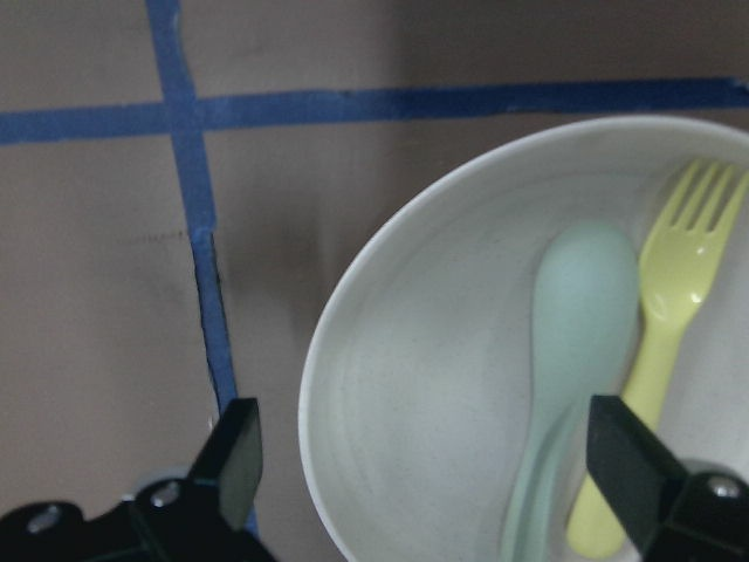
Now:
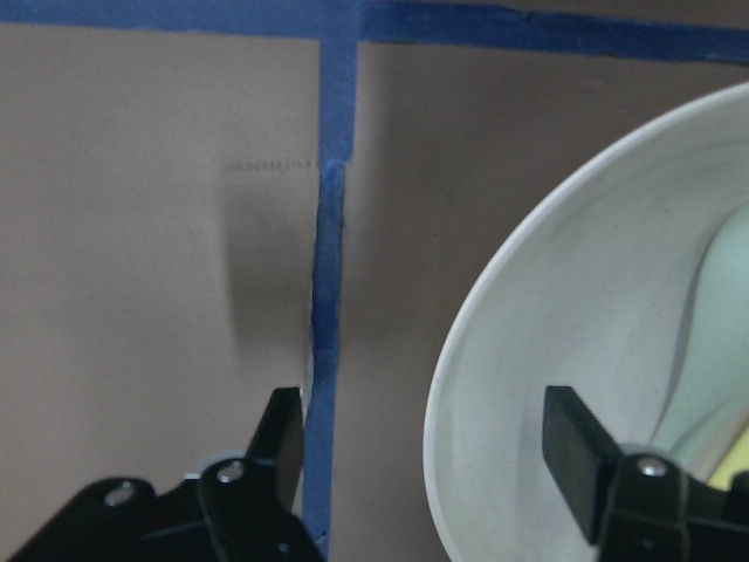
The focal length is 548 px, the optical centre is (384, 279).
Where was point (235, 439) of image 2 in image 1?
[160, 467]
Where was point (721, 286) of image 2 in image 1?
[547, 304]
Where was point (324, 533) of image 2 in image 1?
hidden
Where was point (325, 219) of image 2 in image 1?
[202, 278]
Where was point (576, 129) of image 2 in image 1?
[404, 182]
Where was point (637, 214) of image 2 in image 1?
[472, 247]
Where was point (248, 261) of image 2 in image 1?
[143, 319]
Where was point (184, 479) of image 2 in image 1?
[120, 500]
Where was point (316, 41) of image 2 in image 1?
[167, 135]
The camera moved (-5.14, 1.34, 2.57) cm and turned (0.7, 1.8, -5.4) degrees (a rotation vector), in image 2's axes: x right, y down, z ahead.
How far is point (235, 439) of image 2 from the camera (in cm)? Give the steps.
Match in image 1: (160, 467)
Lens distortion: small
Without the rotation = (160, 467) rotated by (-0.7, -1.8, 5.4) degrees = (121, 454)
Parallax in x = 121 - 235 = -114 px
Pixels from centre = 121 - 384 = -263 px
Depth = (focal length * move right - pixels from centre * move ahead) / parallax = (548 * (-5.14) - (-263) * 2.57) / (-114) = (-2816.72 - (-675.91)) / (-114) = -2140.81 / (-114) = 18.8 cm
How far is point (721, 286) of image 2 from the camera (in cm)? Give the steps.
Match in image 1: (547, 304)
Lens distortion: small
Without the rotation = (547, 304) rotated by (-0.7, -1.8, 5.4) degrees = (525, 325)
Parallax in x = 525 - 721 = -196 px
Pixels from centre = 525 - 384 = 141 px
Depth = (focal length * move right - pixels from centre * move ahead) / parallax = (548 * (-5.14) - 141 * 2.57) / (-196) = (-2816.72 - 362.37) / (-196) = -3179.09 / (-196) = 16.2 cm
